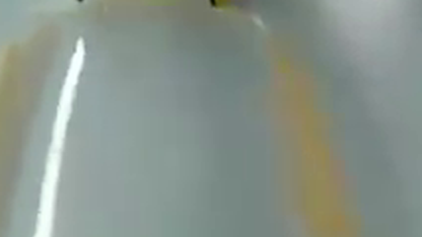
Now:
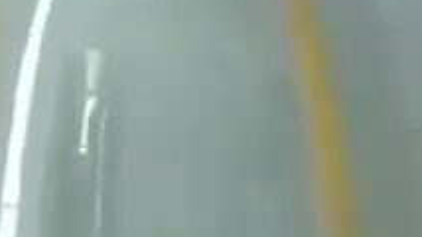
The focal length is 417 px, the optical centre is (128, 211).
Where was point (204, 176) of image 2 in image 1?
out of view
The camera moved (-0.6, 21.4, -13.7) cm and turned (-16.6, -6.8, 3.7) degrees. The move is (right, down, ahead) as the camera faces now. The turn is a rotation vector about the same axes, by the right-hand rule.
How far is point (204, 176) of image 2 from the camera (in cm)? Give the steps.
In image 1: out of view, so can't triangulate
Depth ≈ 20.3 cm
